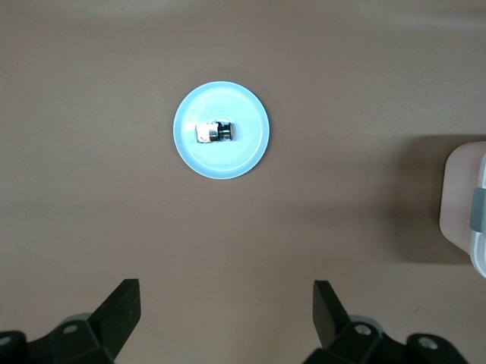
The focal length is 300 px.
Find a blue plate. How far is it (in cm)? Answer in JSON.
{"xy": [222, 100], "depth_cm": 56.5}
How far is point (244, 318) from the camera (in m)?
0.639
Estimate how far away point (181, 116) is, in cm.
56.9
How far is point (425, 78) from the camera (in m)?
0.542
